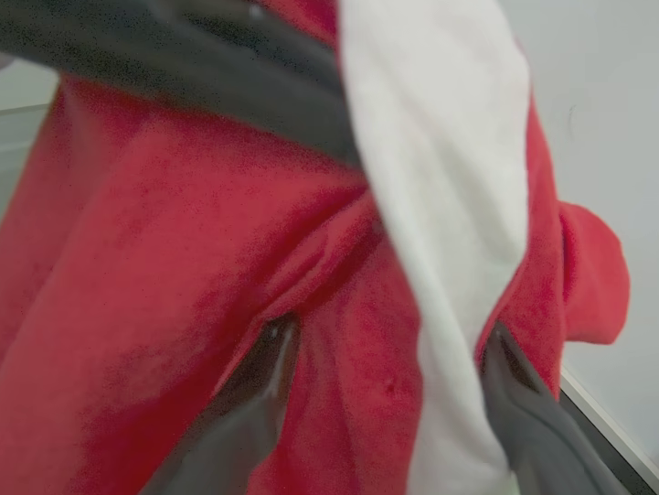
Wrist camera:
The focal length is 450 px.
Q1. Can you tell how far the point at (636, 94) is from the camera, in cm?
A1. 40.8

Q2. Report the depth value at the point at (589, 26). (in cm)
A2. 42.5

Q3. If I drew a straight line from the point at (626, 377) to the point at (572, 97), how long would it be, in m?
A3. 0.304

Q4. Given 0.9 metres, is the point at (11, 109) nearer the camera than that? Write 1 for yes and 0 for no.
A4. 1

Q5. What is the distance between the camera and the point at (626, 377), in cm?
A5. 42.7

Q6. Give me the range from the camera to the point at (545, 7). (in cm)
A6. 45.9

